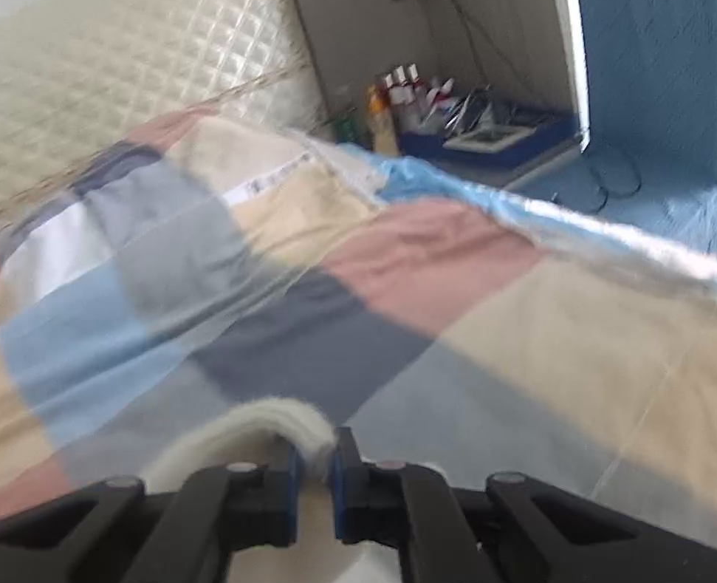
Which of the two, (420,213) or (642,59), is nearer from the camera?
(420,213)

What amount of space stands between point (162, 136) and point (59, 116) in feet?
0.910

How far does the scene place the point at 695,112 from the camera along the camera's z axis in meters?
0.881

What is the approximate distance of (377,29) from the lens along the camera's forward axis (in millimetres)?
1285

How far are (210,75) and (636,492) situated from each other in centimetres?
108.0

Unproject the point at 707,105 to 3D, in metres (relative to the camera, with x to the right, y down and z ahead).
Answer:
(0.680, -0.360, 0.857)

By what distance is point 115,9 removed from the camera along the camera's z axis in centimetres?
91.9

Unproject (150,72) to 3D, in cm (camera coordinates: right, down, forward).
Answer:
(-41.5, -45.3, 99.4)

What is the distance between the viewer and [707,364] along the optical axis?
348 mm

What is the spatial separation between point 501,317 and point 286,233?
0.303 m

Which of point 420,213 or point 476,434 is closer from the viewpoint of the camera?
point 476,434

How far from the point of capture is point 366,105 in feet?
4.187

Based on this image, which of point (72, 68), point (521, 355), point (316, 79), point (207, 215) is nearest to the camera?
point (521, 355)

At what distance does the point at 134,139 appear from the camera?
0.876 meters

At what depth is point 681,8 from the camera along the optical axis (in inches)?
31.72

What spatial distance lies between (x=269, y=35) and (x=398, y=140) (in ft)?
1.265

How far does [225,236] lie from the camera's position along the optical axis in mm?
653
